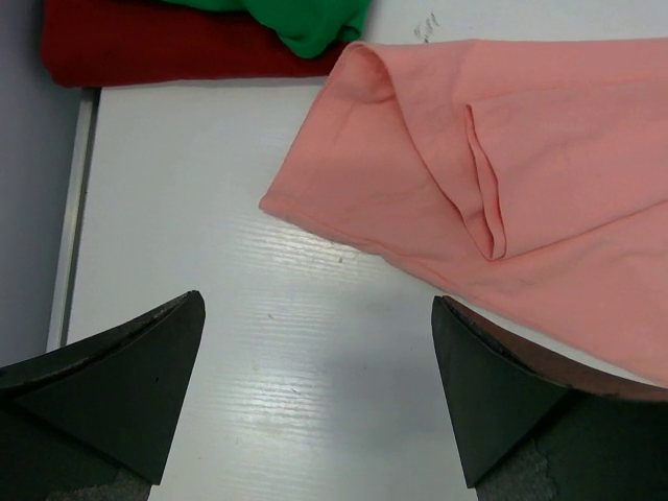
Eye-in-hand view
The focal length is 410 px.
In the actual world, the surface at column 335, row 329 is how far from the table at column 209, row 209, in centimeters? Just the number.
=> 12.9
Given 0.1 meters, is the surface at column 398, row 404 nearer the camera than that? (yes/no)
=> no
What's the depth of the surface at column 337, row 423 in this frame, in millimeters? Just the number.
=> 287
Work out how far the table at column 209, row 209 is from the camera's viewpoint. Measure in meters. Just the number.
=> 0.304
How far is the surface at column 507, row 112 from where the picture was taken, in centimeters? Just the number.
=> 29.8
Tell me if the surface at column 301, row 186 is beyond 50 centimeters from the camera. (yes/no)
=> no
